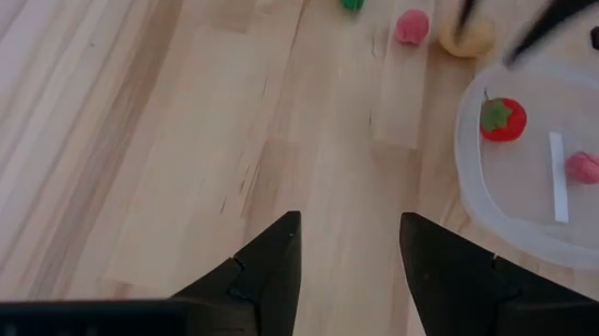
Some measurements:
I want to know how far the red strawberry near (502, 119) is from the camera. 299 mm
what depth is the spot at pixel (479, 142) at 326 mm
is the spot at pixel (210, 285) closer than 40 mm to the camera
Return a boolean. false
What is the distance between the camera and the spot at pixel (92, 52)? 342 mm
